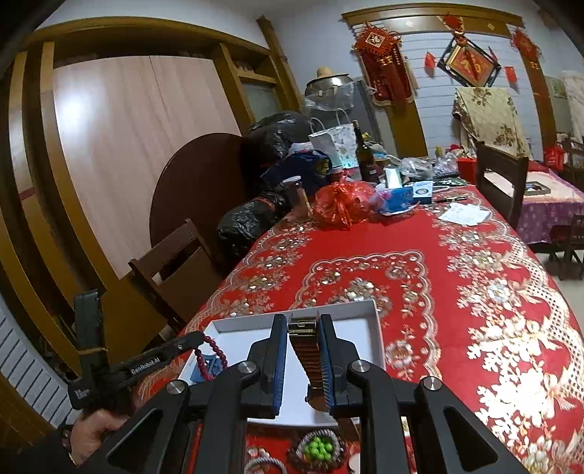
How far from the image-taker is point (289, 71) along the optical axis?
236.1 centimetres

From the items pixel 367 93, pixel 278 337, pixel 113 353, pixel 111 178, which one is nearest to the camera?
pixel 278 337

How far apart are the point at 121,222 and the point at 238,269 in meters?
0.68

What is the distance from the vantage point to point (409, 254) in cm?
49.5

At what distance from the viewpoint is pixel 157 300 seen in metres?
0.81

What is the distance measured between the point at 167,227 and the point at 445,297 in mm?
1206

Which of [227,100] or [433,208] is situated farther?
[227,100]

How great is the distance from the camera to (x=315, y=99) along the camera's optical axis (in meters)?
1.79

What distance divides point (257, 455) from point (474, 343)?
1.125ft

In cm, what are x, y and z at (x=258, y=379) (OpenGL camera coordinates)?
(-1.2, -4.9, -6.9)

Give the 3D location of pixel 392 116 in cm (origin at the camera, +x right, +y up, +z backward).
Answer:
(112.3, 141.1, -225.4)

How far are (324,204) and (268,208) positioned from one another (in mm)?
453

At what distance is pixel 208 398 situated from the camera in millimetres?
59

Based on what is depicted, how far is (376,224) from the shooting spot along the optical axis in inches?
27.40

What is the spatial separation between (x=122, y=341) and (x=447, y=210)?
125.2 centimetres

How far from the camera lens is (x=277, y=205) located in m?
1.27

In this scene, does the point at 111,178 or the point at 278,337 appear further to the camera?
the point at 111,178

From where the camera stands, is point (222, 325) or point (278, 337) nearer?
point (278, 337)

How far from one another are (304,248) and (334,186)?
243mm

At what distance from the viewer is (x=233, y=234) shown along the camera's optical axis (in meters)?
1.01

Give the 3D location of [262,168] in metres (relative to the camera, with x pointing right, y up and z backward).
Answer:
(-0.191, 0.442, -1.463)

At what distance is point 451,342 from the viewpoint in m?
0.26

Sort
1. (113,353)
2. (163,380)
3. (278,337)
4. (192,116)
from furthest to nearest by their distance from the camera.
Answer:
(192,116), (113,353), (163,380), (278,337)
